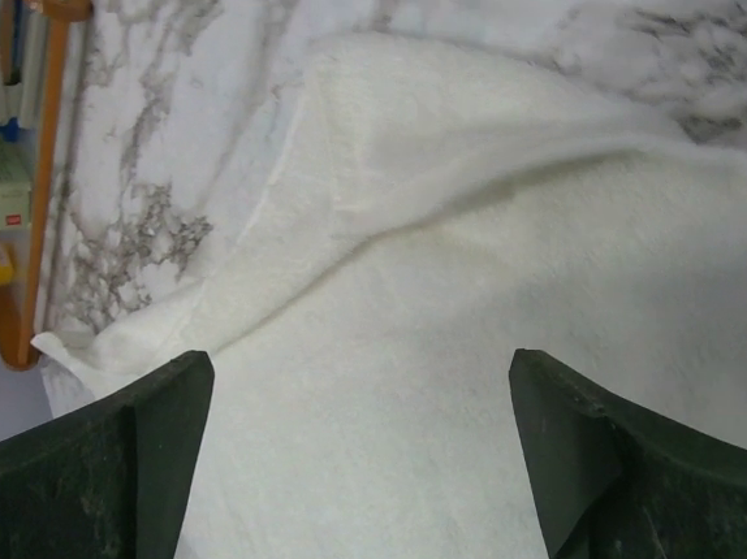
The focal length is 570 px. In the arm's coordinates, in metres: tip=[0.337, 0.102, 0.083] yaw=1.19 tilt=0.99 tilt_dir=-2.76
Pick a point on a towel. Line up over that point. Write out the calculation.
Towel: at (496, 215)
Going straight down, the gripper lands at: (519, 309)
Offset right in the picture ≈ -0.010 m
Offset up in the picture ≈ 0.034 m
Picture right, in the arm's axes = (cos(yaw), sin(yaw)) = (cos(1.19), sin(1.19)) = (0.372, 0.928)
Picture up, in the arm's axes = (-sin(yaw), cos(yaw)) = (-0.928, 0.372)
Move = offset right × picture right + offset up × picture up = -0.010 × (0.372, 0.928) + 0.034 × (-0.928, 0.372) = (-0.035, 0.003) m
Target = tip + move = (0.337, 0.102) + (-0.035, 0.003) = (0.302, 0.105) m
Length of the move = √((-0.035)² + 0.003²) = 0.035 m
Already lined up (within 0.02 m)? 0.035 ≥ 0.02, so no
